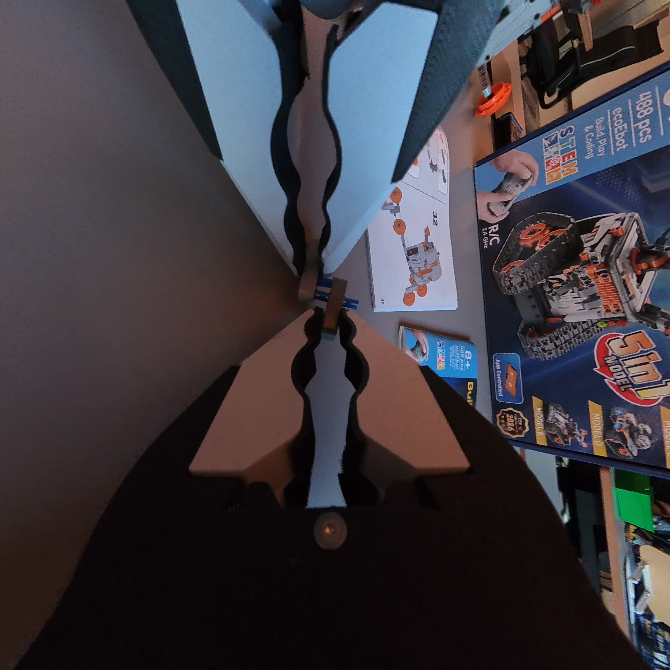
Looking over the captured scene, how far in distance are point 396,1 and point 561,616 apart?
0.122 m

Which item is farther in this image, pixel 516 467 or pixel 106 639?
pixel 516 467

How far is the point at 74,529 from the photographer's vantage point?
9.0 centimetres

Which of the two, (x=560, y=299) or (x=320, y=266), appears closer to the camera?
(x=320, y=266)

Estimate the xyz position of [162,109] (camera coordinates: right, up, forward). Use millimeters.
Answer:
(-70, 92, 115)

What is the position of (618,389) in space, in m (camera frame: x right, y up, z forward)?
(0.240, -0.046, 0.238)

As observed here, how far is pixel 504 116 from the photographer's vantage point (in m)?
0.404

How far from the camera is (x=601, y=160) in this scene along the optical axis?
0.247 m

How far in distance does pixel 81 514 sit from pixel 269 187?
0.419 feet

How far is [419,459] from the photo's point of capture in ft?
0.217

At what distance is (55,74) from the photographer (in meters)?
0.094

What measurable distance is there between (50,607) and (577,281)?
0.378 metres

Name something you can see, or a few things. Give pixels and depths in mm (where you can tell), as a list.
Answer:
- orange ring [493,98]
- open instruction booklet [409,261]: 226 mm

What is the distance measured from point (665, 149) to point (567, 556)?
1.083 ft

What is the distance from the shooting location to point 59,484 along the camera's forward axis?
8.8 centimetres

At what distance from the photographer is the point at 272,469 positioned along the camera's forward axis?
0.067m

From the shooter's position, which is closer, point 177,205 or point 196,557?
point 196,557

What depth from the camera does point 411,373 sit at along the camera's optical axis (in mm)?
92
